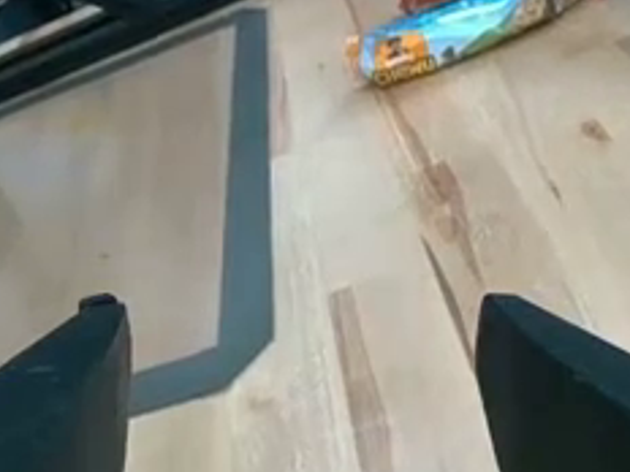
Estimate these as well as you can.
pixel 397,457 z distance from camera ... 0.284m
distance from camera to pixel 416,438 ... 0.287m
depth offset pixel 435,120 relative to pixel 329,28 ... -0.149m
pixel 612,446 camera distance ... 0.080m
